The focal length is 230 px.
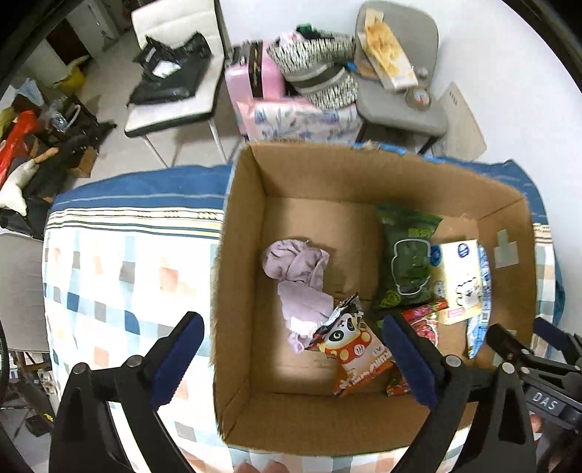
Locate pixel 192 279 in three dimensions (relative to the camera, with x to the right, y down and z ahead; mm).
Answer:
(-129, 55, 275)

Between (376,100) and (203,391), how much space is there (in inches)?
38.80

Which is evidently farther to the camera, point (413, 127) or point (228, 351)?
point (413, 127)

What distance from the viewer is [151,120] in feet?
2.35

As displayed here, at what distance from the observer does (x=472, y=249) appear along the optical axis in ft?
0.78

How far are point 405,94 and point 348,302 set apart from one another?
35.23 inches

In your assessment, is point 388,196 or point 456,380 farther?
point 388,196

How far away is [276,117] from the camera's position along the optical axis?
2.742 ft

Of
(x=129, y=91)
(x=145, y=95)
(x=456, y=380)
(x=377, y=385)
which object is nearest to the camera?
(x=456, y=380)

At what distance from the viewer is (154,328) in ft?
0.85

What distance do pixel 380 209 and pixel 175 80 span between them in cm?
94.0

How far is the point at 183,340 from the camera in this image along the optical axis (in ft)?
0.29

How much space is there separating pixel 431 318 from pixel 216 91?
98.3 centimetres

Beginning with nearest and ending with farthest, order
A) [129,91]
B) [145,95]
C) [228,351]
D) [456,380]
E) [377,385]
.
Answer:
[456,380], [228,351], [377,385], [145,95], [129,91]

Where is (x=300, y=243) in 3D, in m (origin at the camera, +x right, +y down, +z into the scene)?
(0.011, 0.008, 0.264)

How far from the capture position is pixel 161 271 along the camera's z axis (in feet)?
0.91

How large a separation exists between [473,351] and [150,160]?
5.137 ft

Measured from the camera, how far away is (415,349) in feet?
0.26

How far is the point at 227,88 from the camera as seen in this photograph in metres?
0.81

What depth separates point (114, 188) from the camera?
30.2 centimetres

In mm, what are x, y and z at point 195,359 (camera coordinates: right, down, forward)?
(-130, 163, 251)

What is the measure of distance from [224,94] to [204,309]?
0.96 meters

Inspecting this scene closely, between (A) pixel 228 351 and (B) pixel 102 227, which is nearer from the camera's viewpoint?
(A) pixel 228 351
